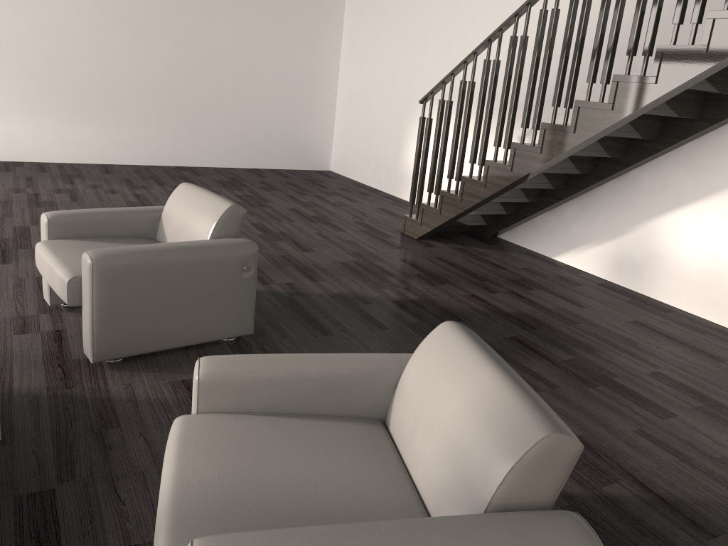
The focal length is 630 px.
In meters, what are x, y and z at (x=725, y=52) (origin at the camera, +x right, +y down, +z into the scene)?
(1.91, -1.03, 3.33)

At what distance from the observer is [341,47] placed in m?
9.36

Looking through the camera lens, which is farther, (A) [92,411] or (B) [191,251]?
(B) [191,251]

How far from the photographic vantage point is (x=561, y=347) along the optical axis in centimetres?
371

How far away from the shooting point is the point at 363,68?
346 inches

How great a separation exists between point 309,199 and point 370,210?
78cm

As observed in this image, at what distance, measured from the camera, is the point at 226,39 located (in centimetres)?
856

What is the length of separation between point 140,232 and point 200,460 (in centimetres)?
231

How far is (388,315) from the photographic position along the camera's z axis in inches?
155

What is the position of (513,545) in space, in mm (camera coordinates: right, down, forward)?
(293, 582, 1235)

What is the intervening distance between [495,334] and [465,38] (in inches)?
162

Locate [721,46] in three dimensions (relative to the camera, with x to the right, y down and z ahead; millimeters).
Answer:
(1901, -1073, 3345)

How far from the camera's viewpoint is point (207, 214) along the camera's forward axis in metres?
3.29

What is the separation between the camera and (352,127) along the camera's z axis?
30.0ft

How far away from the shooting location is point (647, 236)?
4.91m

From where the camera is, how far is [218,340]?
3.30m

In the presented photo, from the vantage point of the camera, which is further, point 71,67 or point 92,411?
point 71,67

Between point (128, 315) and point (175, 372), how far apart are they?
340mm

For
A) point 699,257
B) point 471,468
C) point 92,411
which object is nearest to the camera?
point 471,468

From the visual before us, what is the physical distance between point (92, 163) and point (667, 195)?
6.80m

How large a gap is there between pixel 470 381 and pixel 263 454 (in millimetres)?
576

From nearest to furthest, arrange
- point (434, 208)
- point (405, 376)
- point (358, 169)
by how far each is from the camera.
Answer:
1. point (405, 376)
2. point (434, 208)
3. point (358, 169)

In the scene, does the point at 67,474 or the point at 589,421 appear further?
the point at 589,421
